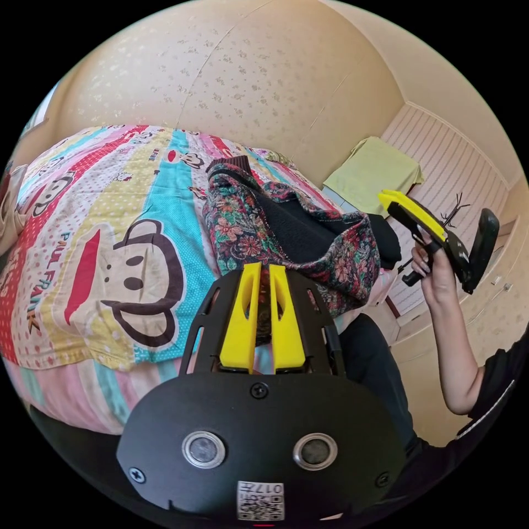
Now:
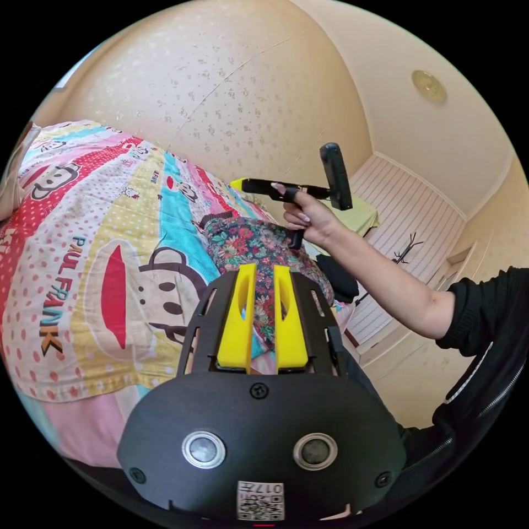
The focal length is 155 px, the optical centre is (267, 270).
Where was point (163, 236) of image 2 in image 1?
[147, 209]
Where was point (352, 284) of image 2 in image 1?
[395, 247]
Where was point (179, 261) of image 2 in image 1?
[154, 231]
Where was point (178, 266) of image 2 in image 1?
[152, 237]
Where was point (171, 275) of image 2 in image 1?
[143, 248]
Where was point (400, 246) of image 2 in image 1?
[447, 206]
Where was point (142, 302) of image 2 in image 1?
[106, 280]
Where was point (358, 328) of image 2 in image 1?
[400, 297]
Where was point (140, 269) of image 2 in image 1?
[114, 247]
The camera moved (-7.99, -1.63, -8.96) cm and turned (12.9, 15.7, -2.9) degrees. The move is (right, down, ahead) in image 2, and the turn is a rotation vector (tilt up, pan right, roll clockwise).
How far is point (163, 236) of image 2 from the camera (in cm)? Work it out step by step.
In image 1: (147, 209)
Lens distortion: too large to triangulate
Estimated depth ≈ 28.7 cm
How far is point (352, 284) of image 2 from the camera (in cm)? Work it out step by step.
In image 1: (395, 247)
Lens distortion: too large to triangulate
Estimated depth ≈ 91.4 cm
